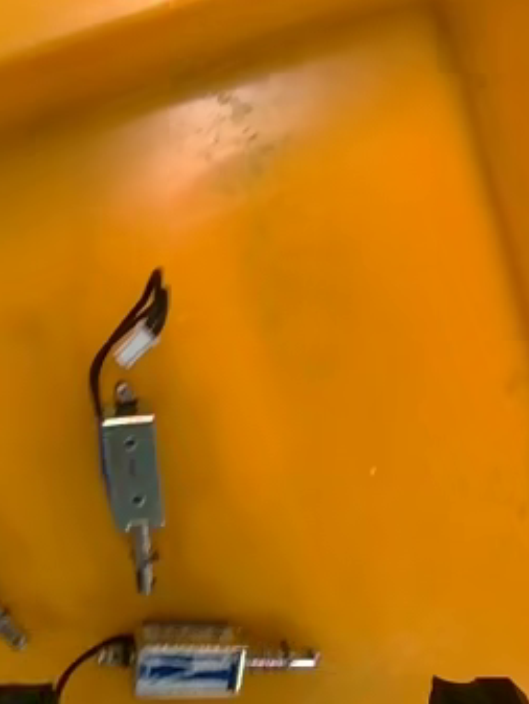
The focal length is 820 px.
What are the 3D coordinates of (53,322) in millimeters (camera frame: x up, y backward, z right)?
(8, -216, -56)

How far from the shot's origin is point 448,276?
9.06 inches

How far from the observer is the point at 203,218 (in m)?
0.217

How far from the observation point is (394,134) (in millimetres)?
221

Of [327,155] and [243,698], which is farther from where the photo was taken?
[243,698]

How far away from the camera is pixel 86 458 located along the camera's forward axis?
0.734ft

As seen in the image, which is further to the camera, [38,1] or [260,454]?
[260,454]

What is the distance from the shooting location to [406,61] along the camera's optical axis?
21.9 cm

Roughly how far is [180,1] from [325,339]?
0.351ft

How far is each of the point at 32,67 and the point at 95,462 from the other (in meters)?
0.111

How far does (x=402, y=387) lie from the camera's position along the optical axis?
0.767 ft

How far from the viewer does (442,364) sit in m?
0.234

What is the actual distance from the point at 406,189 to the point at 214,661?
139 mm

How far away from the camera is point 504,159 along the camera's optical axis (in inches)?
8.60

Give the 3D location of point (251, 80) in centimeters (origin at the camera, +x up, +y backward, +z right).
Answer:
(7.1, -21.3, -0.3)

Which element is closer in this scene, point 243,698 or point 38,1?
point 38,1

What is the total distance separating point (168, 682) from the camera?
22.4 centimetres

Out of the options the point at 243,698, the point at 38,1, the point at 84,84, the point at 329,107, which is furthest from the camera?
the point at 243,698

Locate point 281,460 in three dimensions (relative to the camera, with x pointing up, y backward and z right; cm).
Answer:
(-3.0, -23.2, 0.5)

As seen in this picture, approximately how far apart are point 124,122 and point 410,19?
0.266 feet

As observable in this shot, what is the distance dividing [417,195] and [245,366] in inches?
2.62

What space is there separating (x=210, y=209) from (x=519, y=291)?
90 millimetres

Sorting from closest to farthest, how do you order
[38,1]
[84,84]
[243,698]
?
1. [38,1]
2. [84,84]
3. [243,698]
